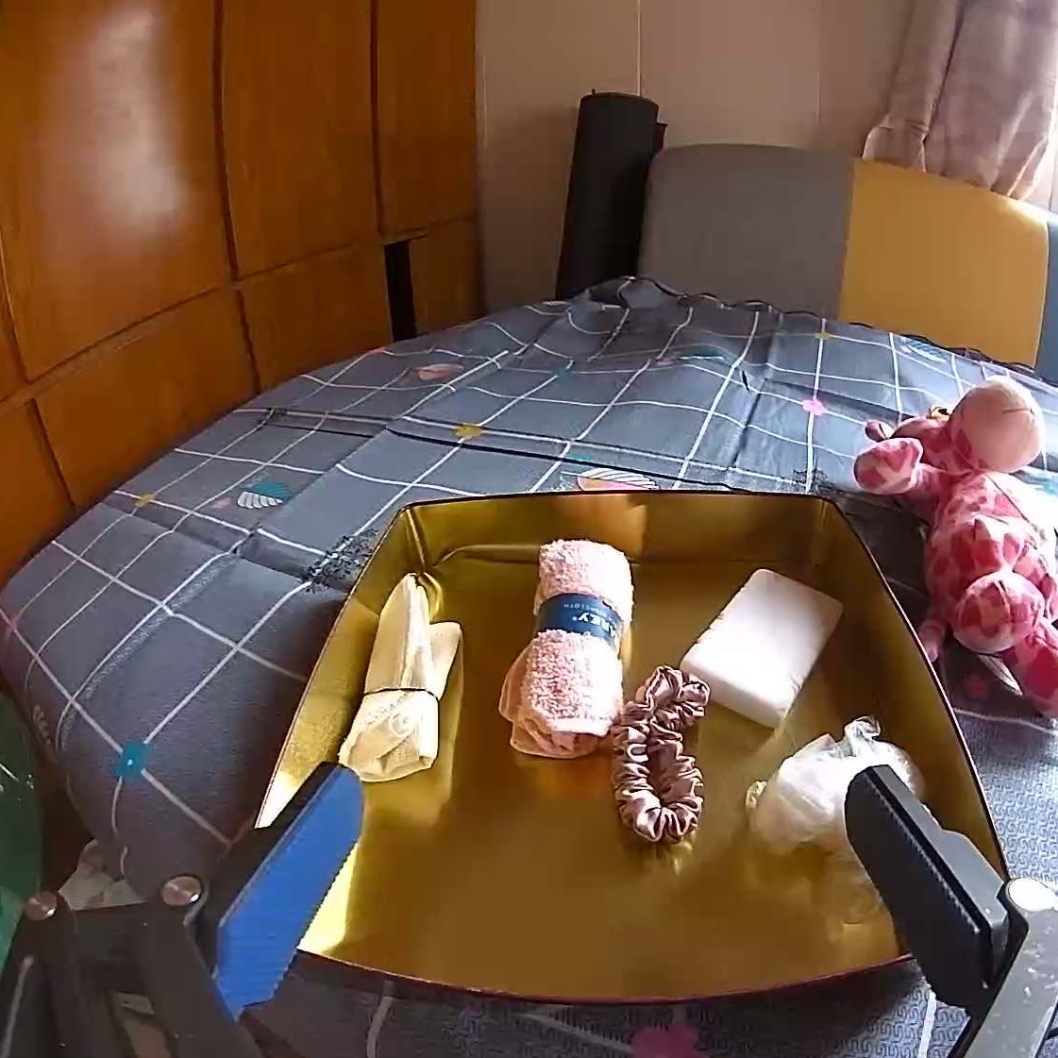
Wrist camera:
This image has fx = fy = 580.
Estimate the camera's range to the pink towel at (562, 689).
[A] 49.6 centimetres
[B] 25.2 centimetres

[B] 25.2 centimetres

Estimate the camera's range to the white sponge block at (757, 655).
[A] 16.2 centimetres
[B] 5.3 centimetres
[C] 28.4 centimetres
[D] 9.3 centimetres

[C] 28.4 centimetres

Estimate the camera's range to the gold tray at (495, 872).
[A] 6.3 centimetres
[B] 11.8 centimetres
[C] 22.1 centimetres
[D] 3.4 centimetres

[C] 22.1 centimetres

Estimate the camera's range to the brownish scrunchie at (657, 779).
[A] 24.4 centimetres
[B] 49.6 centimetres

[A] 24.4 centimetres

